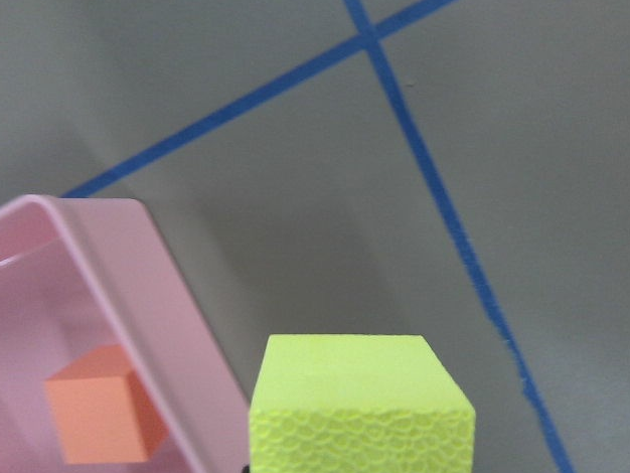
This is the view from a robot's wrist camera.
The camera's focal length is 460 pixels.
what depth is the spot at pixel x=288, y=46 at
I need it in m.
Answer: 0.314
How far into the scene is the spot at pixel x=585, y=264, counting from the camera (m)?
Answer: 0.308
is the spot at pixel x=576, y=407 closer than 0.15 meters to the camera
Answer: no
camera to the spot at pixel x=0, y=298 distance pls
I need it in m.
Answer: 0.382
